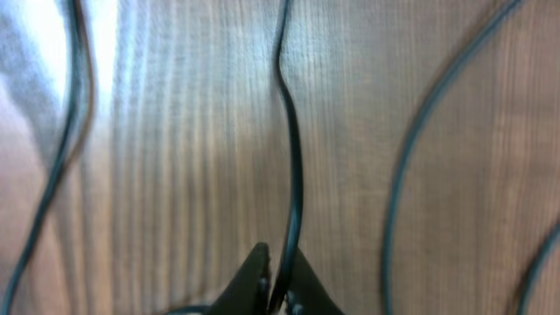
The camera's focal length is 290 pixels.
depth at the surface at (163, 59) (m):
0.13
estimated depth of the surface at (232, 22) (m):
0.13
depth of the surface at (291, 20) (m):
0.13
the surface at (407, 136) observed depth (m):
0.14
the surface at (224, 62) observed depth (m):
0.13
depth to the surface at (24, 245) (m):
0.13
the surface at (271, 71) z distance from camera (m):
0.13
